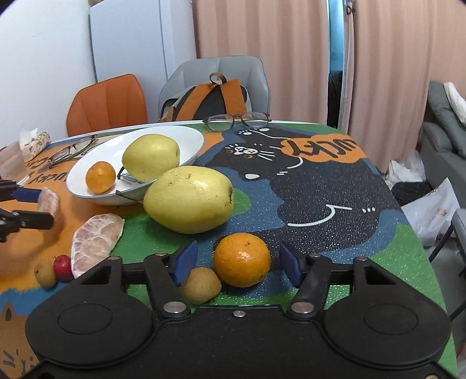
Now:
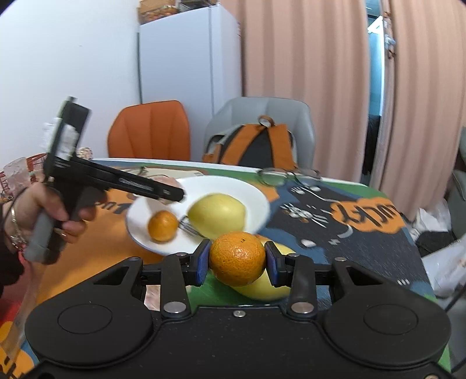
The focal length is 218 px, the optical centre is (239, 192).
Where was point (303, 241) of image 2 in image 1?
[247, 175]
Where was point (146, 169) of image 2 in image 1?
[97, 138]
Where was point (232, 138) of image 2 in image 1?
[185, 99]
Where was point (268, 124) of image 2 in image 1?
[220, 82]
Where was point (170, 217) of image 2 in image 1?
[105, 166]
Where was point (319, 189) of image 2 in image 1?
[268, 130]
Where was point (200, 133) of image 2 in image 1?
[155, 101]
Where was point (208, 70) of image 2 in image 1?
[159, 40]
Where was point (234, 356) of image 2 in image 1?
on the gripper
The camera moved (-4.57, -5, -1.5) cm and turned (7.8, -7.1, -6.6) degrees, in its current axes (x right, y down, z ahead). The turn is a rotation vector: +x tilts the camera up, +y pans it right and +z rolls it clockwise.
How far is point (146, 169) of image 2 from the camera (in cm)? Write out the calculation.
Same point in image 1: (97, 138)
Lens distortion: too large to triangulate
Estimated depth ≈ 53.7 cm
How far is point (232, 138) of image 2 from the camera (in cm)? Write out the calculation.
Same point in image 1: (185, 99)
Lens distortion: too large to triangulate
Estimated depth ≈ 81.6 cm
